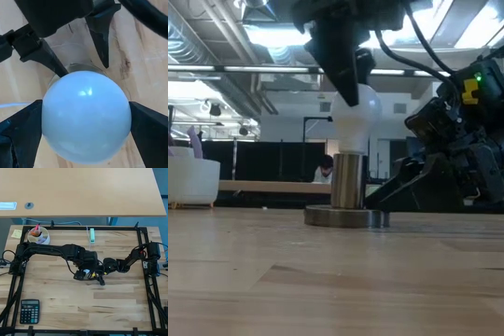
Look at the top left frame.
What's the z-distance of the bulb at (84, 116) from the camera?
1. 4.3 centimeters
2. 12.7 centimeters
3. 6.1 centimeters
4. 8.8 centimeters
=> 4
